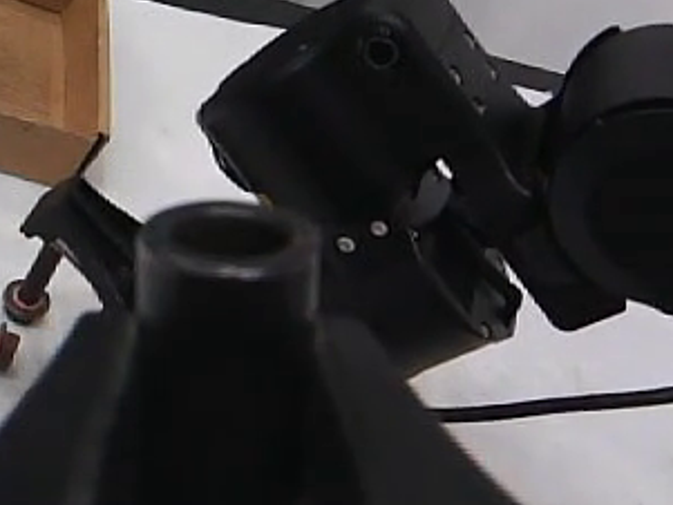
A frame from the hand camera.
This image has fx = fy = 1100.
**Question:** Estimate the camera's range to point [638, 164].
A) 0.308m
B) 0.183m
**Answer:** A

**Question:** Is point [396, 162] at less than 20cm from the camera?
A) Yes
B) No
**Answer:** B

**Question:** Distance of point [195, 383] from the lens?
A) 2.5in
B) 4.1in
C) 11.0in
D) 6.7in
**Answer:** B

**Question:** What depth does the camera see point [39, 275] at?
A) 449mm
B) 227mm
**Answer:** A

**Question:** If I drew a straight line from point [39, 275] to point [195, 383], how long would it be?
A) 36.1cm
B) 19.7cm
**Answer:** A

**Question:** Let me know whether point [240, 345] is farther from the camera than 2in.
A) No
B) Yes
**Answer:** B

